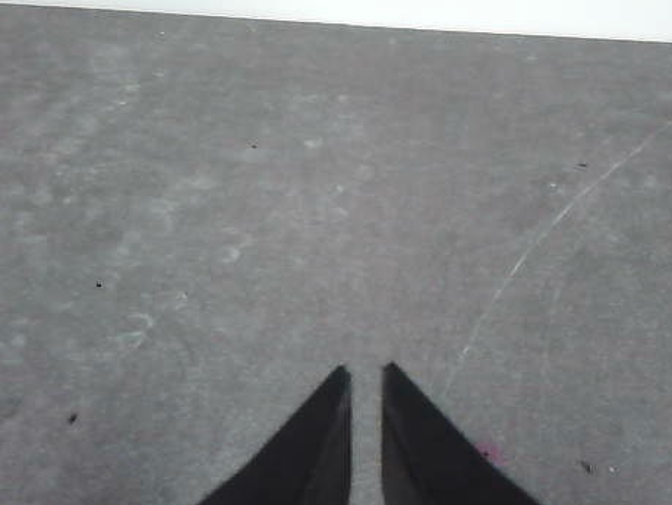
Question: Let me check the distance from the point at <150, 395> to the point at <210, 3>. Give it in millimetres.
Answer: Roughly 527 mm.

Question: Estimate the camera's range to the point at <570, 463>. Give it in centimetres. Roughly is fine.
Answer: I'd estimate 25 cm.

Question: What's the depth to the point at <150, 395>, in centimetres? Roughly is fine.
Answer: Estimated at 27 cm.

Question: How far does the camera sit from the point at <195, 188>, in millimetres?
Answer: Around 411 mm.

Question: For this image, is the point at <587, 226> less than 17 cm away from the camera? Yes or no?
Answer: No

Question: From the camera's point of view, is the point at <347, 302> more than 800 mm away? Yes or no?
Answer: No

